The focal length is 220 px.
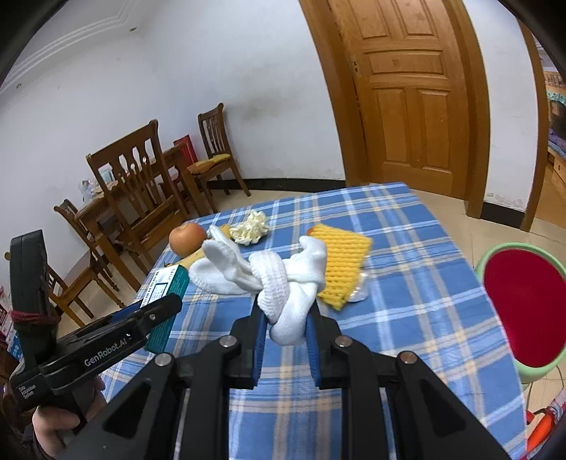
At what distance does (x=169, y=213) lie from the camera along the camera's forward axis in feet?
3.543

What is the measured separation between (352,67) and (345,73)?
131 millimetres

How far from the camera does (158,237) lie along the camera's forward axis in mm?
1013

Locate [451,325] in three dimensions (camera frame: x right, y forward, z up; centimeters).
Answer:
(17.8, 16.9, -8.4)

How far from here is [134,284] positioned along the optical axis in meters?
1.100

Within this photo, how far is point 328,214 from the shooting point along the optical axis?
39.1 centimetres

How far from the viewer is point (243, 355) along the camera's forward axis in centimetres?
7.4

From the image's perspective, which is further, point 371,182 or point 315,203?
point 371,182

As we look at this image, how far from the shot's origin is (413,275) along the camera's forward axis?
0.235 metres

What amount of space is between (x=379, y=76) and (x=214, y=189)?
199.4 centimetres

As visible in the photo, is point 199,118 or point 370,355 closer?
point 370,355

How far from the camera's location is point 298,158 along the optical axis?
61.58 inches

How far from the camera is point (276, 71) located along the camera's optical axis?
113.3 centimetres

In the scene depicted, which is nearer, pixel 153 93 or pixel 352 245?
pixel 352 245

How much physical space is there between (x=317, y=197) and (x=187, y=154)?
210.6 cm

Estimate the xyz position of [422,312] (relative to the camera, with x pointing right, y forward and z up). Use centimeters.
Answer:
(15.2, 19.4, -7.3)

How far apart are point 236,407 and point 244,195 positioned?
203.0cm
